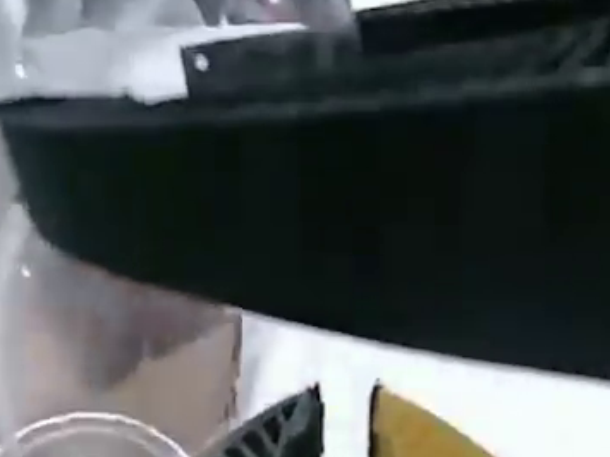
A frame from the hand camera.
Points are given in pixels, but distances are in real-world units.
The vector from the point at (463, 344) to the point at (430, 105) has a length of 2.0 cm.
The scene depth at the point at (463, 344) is 6.3 cm.
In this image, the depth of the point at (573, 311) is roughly 5.8 cm.
